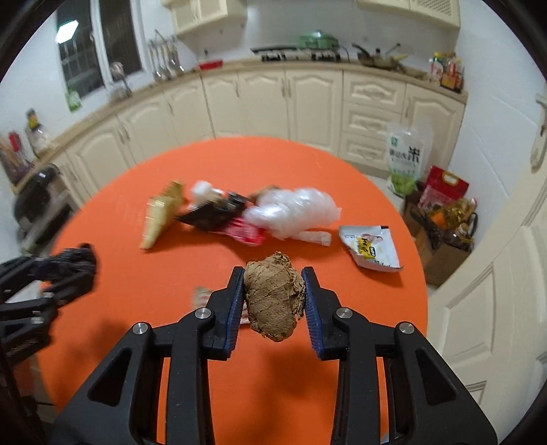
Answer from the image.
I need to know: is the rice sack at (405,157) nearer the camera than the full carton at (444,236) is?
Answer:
Nope
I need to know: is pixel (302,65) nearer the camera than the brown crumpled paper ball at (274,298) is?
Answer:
Nope
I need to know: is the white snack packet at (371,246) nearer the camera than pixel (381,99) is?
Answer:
Yep
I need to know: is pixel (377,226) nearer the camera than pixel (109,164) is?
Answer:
Yep
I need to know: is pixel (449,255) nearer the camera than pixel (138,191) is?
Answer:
Nope
